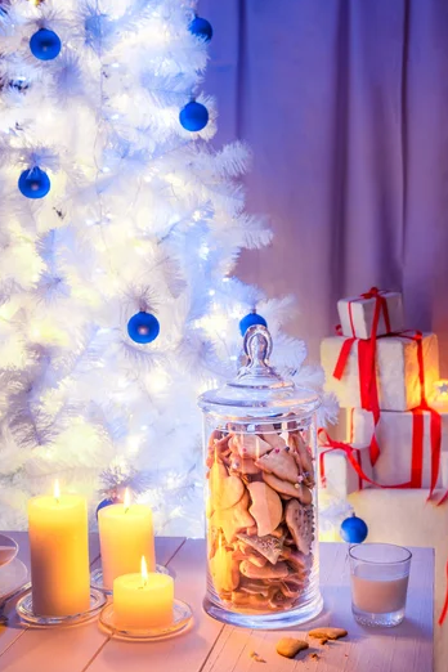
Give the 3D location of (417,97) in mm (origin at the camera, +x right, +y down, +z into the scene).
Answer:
(507, -625, 2288)

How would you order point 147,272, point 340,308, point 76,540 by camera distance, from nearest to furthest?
1. point 76,540
2. point 147,272
3. point 340,308

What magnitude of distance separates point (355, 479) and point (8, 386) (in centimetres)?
83

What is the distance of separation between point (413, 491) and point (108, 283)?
0.87 metres

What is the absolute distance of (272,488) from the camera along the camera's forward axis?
3.50 ft

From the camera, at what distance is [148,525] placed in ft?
3.94

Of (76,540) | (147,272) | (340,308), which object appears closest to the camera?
(76,540)

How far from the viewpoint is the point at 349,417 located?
2.22 m

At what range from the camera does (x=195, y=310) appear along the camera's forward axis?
183cm

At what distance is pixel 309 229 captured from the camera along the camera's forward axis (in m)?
2.40

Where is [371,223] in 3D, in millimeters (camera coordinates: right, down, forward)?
(394, -301, 2347)

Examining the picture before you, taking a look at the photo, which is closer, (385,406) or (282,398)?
(282,398)

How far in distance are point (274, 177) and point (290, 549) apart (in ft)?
4.89

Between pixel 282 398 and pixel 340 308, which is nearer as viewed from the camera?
pixel 282 398

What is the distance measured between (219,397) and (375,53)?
4.80 ft

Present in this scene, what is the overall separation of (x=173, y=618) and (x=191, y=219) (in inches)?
37.8

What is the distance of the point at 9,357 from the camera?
6.35 ft

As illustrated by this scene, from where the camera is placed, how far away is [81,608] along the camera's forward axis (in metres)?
1.13

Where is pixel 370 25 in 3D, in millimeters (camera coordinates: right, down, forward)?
(384, -816, 2294)

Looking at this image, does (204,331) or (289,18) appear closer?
(204,331)

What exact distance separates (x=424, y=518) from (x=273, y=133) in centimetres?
108

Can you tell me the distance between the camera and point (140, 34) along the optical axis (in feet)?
6.13

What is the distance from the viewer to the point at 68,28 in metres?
1.78
